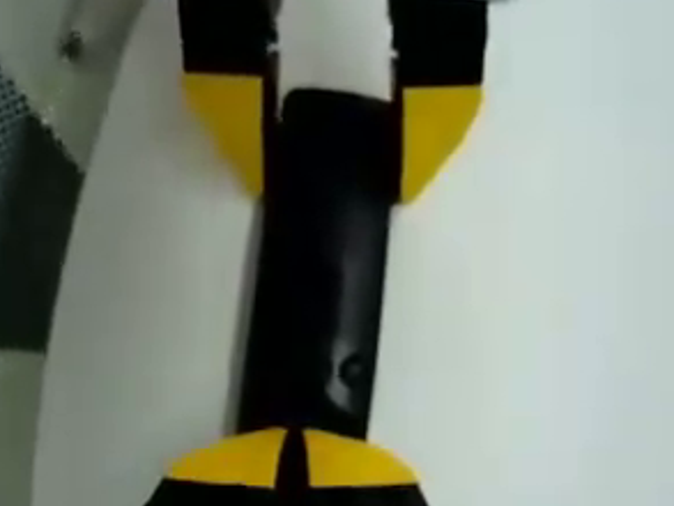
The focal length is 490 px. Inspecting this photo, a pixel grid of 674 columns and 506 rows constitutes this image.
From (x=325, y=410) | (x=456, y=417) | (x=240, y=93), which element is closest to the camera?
(x=240, y=93)

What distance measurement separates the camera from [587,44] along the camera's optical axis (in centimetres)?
18.8

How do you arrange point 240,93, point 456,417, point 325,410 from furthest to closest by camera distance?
point 456,417
point 325,410
point 240,93

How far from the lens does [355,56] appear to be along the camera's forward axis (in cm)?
17.7

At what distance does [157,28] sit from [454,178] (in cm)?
13.0

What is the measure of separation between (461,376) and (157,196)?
4.90 inches

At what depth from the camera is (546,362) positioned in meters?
0.169

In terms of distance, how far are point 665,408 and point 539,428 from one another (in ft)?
0.221

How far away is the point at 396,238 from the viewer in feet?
0.556

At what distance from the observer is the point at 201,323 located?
0.524 feet

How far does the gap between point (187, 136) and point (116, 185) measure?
0.104ft

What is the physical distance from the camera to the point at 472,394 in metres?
0.165

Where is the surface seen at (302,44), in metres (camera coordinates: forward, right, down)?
(0.175, -0.012, -0.080)

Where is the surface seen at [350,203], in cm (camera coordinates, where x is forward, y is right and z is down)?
(15.1, 0.4, -1.5)

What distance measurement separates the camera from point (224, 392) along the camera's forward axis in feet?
0.518

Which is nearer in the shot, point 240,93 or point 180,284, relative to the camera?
point 240,93

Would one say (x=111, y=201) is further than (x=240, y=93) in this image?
Yes

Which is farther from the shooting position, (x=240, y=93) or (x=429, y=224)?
(x=429, y=224)

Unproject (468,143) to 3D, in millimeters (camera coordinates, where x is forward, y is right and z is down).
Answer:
(176, 50, -40)

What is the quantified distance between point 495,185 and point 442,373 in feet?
0.233

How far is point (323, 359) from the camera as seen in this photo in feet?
0.474

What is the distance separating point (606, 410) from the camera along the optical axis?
16.8 cm

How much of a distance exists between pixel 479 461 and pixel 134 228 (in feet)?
0.491
